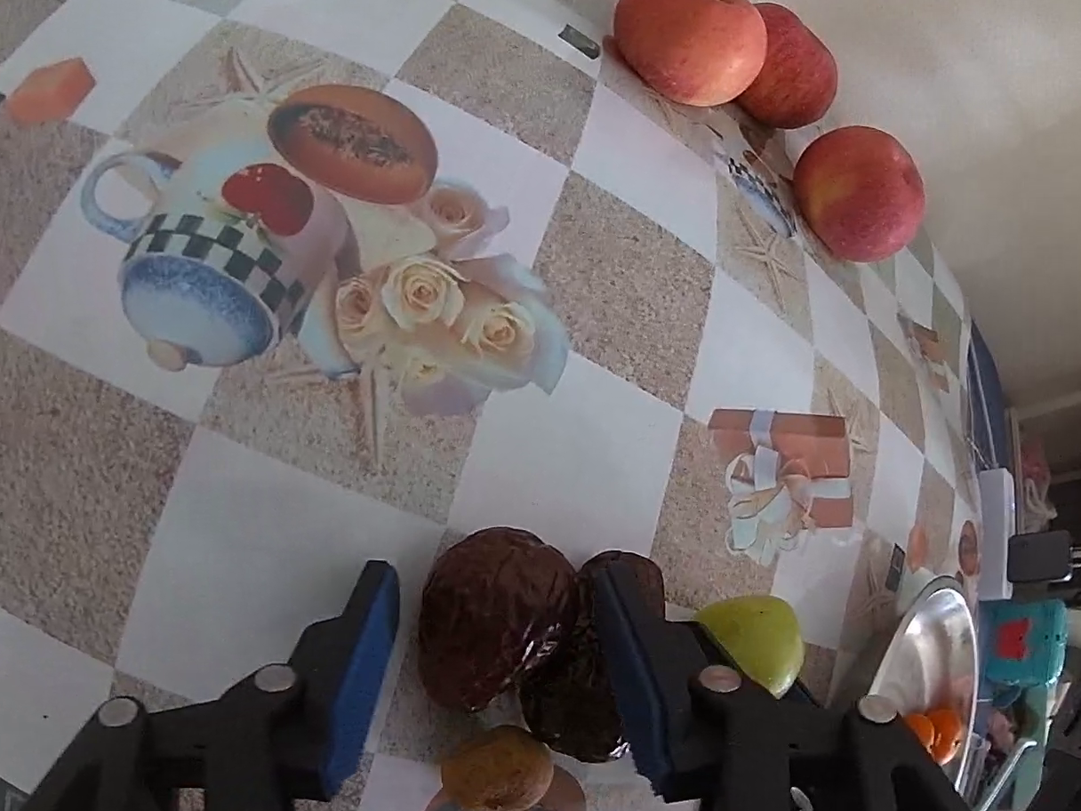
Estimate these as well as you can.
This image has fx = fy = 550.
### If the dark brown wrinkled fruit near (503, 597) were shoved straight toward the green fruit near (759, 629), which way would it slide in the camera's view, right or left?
right

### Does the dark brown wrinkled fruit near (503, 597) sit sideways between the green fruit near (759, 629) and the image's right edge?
no

